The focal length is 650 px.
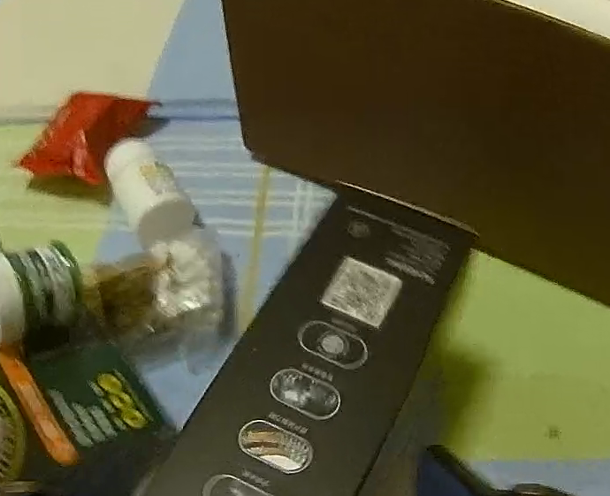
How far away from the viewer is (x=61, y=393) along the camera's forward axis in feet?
0.67

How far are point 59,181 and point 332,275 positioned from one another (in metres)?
0.19

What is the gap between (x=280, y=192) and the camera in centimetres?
29.8

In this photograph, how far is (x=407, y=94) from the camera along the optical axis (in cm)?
23.1

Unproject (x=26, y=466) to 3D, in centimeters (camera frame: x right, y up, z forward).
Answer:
(-8.4, -6.5, 18.0)

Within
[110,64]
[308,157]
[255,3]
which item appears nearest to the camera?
[255,3]

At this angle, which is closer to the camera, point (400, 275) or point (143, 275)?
point (400, 275)

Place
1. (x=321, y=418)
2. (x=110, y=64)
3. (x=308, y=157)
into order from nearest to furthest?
(x=321, y=418) < (x=308, y=157) < (x=110, y=64)

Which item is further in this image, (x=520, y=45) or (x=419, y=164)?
(x=419, y=164)

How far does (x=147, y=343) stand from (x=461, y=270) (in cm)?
13.3

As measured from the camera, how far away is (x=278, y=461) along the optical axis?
0.462ft

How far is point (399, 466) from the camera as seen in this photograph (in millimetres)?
218

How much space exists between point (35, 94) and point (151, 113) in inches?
3.02

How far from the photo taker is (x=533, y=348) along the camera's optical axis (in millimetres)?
246

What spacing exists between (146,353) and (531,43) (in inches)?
6.96

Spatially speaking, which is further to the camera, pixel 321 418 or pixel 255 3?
pixel 255 3

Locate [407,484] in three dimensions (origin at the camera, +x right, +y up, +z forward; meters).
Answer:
(0.036, -0.080, 0.214)

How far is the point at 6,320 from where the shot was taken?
0.641 ft

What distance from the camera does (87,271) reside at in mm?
246

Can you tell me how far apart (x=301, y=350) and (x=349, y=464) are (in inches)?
1.22

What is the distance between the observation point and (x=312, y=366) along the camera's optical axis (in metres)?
0.15

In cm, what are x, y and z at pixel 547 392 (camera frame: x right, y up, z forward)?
(9.2, -5.3, 23.5)

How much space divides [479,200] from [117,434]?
0.520ft
